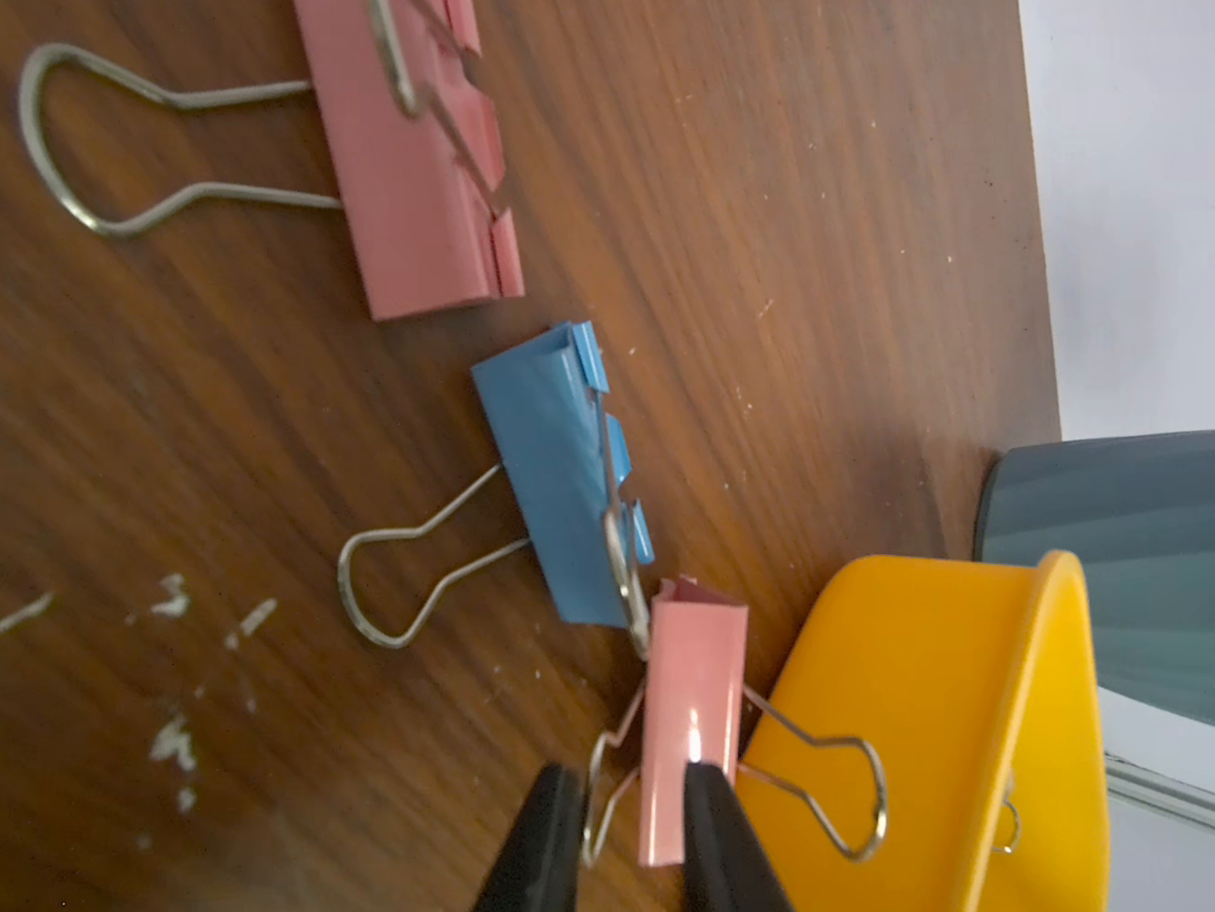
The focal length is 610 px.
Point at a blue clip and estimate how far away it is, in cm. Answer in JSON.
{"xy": [561, 476], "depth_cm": 10.9}
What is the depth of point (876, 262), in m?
0.233
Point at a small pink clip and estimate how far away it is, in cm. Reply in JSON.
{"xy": [695, 714], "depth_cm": 12.1}
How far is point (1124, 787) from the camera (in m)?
0.666
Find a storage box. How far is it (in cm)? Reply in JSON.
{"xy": [931, 686], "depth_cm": 14.9}
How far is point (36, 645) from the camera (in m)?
0.073
